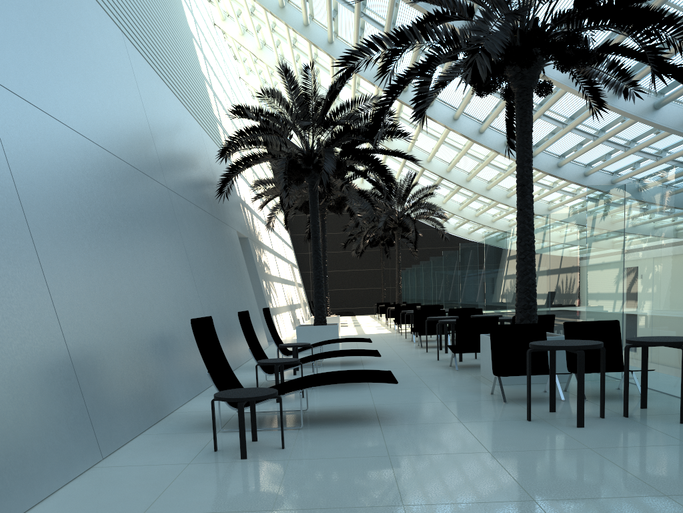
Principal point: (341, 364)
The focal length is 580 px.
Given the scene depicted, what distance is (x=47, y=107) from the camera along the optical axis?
18.9 ft

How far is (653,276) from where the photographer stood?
714 centimetres

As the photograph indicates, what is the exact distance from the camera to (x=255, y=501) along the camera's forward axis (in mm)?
3814

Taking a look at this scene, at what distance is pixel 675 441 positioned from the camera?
4848 millimetres

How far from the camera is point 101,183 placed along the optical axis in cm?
669

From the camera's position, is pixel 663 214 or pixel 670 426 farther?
pixel 663 214

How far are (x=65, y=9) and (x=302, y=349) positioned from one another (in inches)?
255

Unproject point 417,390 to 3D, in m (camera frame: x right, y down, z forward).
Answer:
(1.04, 0.35, 7.93)

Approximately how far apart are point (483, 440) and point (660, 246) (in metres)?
3.76

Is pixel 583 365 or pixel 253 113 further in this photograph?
pixel 253 113

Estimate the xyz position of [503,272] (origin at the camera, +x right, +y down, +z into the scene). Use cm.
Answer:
(377, -213, 1350)

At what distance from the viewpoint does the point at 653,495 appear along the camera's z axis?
3.64 m

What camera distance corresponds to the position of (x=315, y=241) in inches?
551

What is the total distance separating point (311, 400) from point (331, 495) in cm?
366

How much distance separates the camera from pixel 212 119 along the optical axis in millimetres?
16805

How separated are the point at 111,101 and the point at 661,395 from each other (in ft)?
26.2

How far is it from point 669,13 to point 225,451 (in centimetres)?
1121

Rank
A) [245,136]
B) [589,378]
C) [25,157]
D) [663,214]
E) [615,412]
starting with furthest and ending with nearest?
[245,136]
[589,378]
[663,214]
[615,412]
[25,157]

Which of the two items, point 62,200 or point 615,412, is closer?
point 62,200

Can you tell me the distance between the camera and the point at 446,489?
3.90 metres

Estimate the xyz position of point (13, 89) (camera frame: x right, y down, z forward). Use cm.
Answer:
(-290, -243, 514)

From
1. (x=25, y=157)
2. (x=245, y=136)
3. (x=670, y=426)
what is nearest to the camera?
(x=25, y=157)

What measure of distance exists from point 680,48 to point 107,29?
318 inches
